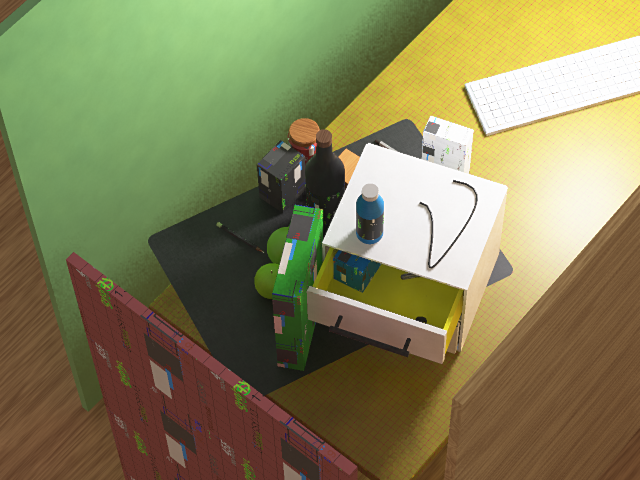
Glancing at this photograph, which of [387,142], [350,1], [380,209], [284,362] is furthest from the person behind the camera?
[350,1]

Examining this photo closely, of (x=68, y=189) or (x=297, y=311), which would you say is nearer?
(x=297, y=311)

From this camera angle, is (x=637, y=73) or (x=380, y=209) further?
(x=637, y=73)

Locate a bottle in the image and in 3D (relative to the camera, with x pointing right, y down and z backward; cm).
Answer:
[369, 215], at (8.8, -4.3, -326.6)

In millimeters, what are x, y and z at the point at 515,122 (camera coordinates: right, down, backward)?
(399, -240, -3758)

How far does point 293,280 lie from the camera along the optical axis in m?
3.269

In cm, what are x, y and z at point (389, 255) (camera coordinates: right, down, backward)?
(12.6, 2.8, -333.9)

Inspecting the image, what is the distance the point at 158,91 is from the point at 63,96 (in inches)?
13.13

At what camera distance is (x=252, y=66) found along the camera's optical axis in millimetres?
4055

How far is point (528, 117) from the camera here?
12.349 ft

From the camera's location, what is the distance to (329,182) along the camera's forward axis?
3479 mm

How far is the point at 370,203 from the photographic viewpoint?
3.250 m

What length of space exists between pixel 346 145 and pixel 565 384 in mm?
711

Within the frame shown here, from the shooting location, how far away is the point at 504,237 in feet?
11.929

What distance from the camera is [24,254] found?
15.214ft

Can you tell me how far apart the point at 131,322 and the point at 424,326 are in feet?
1.699

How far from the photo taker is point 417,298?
3.424m

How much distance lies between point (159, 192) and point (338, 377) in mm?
768
